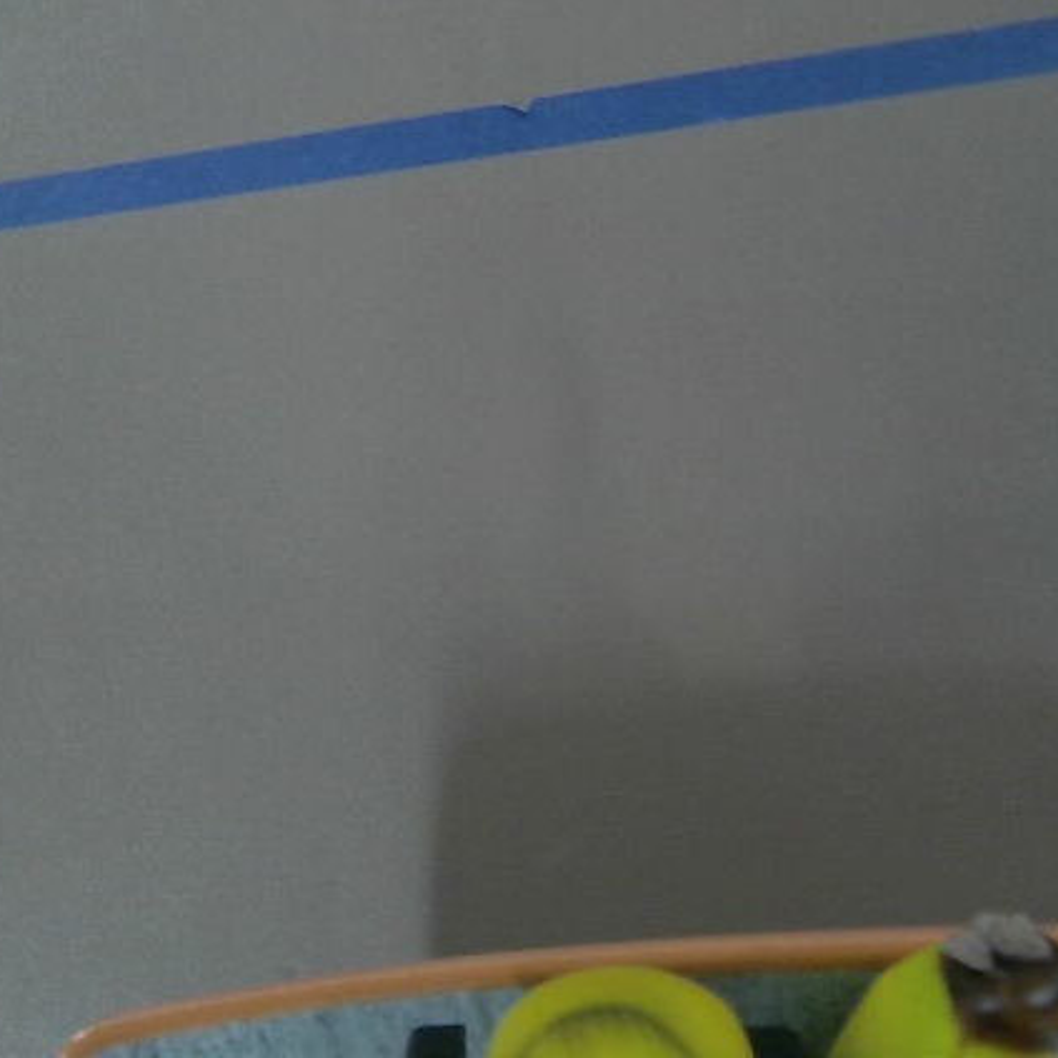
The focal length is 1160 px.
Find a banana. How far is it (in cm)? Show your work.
Position in the image: (609, 1009)
Edges: (508, 1011), (731, 1011)
Size in pixels = 731 - 508 = 223 px
Actual size ≈ 3.0 cm
Depth = focal length · actual size / size in pixels = 1160 · 3.0 / 223 = 15.6 cm
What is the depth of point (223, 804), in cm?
23.6
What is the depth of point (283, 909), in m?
0.233
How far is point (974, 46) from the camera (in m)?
0.217
